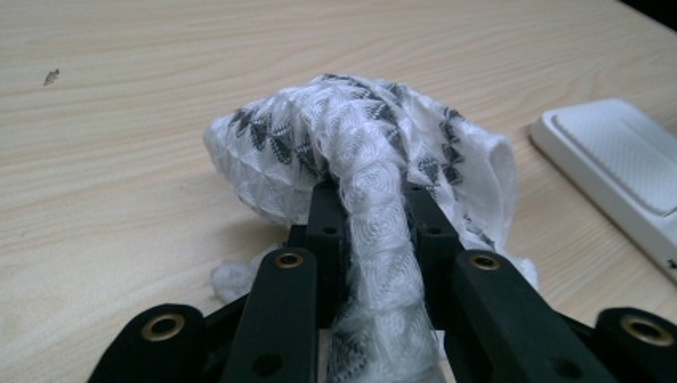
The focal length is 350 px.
camera range to the spot at pixel (x=178, y=185) ... 17.5 centimeters
the spot at pixel (x=174, y=311) range from camera ... 6.1 centimeters
the spot at pixel (x=612, y=50) camera distance ... 39.1 centimeters
lens-to-spot at pixel (x=82, y=26) distance ... 23.9 centimeters
